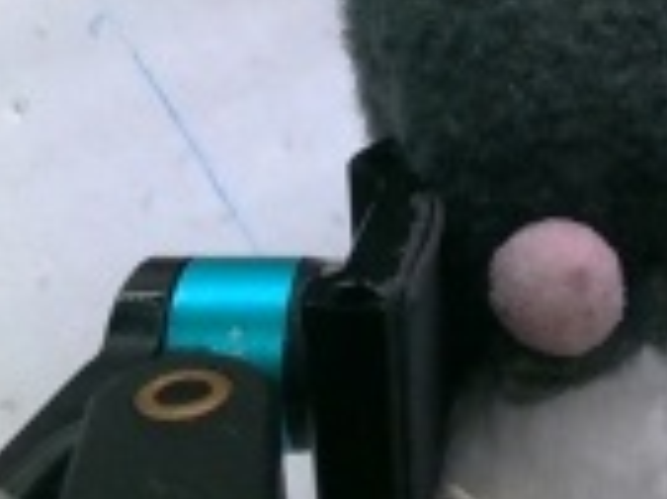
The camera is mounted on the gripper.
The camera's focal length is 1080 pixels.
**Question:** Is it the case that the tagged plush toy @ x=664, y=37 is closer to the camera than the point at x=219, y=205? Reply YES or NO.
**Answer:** YES

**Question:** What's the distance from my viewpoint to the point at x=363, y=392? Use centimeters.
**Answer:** 7.6 cm

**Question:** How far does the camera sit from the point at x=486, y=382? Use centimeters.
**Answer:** 8.6 cm

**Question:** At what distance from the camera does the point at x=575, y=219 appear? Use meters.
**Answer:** 0.081 m

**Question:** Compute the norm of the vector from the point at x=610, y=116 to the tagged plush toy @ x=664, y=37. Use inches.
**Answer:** 0.3 in

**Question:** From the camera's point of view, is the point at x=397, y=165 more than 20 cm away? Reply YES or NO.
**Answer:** NO

